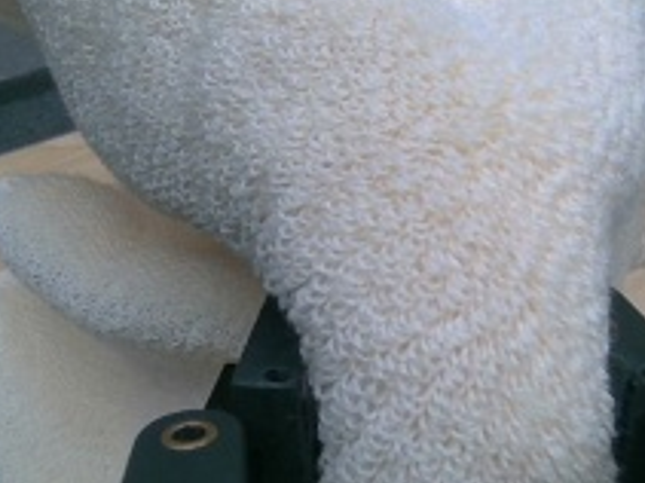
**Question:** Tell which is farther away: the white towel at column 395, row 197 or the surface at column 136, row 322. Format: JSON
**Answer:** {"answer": "surface at column 136, row 322"}

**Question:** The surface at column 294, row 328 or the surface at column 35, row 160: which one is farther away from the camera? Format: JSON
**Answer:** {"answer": "surface at column 35, row 160"}

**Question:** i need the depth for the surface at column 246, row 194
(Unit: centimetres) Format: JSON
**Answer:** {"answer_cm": 9.1}

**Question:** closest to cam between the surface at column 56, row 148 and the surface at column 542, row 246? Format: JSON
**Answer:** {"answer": "surface at column 542, row 246"}

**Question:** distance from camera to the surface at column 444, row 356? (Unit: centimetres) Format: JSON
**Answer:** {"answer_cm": 7.7}

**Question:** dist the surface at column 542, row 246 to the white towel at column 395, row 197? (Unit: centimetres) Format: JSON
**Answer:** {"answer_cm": 1.9}

